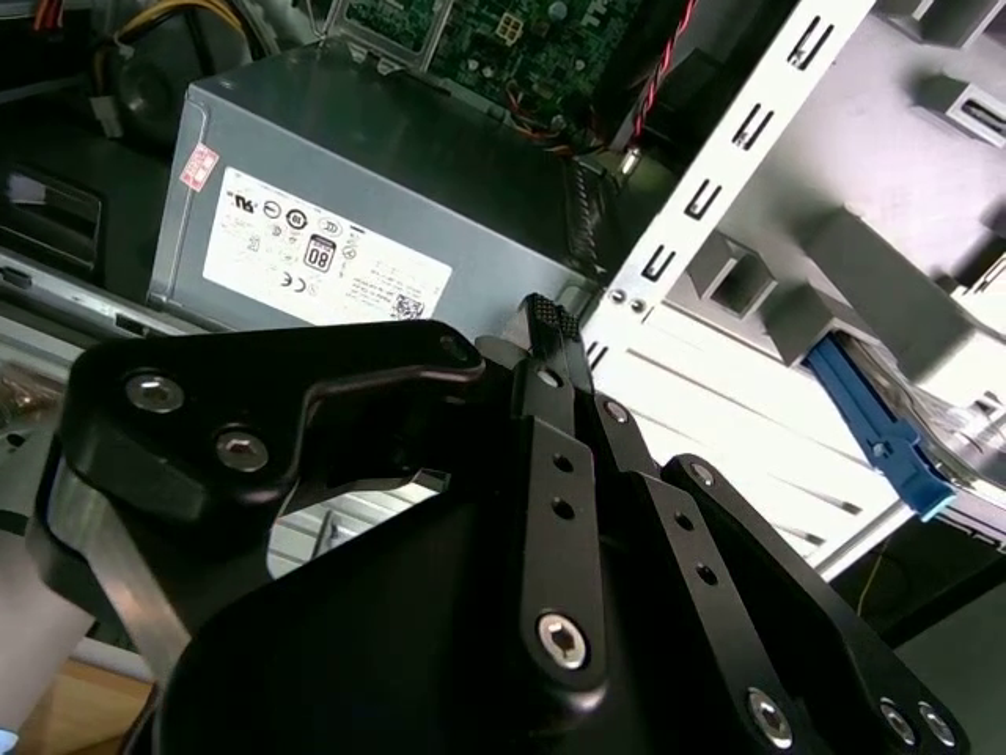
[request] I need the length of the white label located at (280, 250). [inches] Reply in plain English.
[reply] Looks like 3.0 in.
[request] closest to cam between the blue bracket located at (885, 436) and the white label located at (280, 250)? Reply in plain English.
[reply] That's the white label.
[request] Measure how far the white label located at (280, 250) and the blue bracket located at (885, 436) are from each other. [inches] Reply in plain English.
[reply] Just about 10.4 in.
